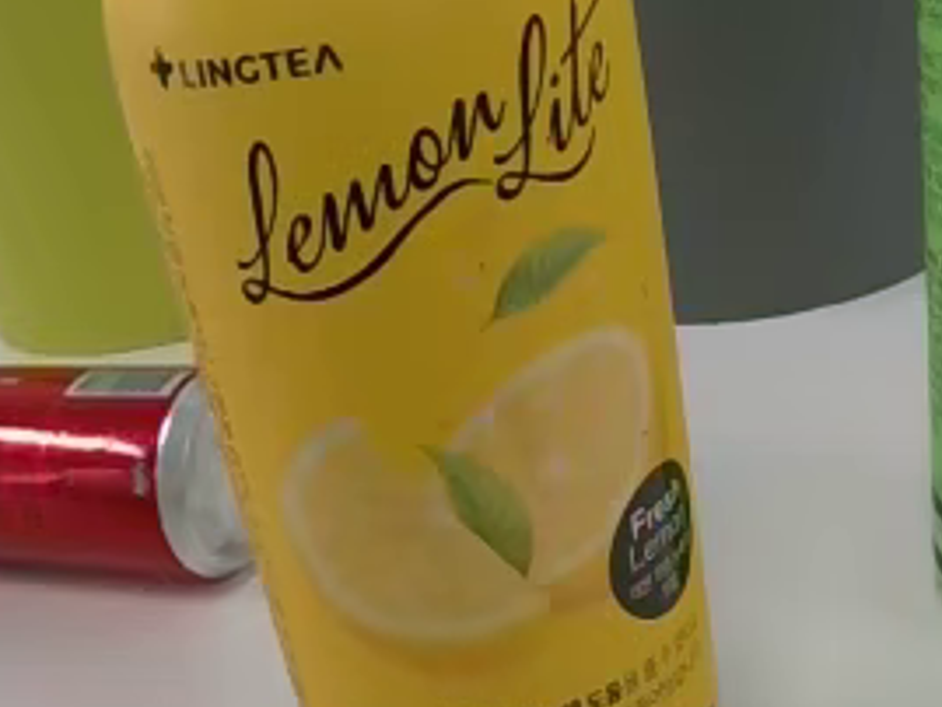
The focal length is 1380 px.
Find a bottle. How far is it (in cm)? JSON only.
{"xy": [379, 71], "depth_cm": 14.0}
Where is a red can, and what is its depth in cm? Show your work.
Location: (110, 467)
Edges: (52, 369), (52, 565)
Size in pixels = 565 - 369 = 196 px
Actual size: about 5.0 cm
Distance from the camera = focal length * actual size / size in pixels = 1380 * 5.0 / 196 = 35.2 cm
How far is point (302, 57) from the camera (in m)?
0.139
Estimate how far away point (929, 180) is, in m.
0.245
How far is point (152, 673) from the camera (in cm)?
31.9
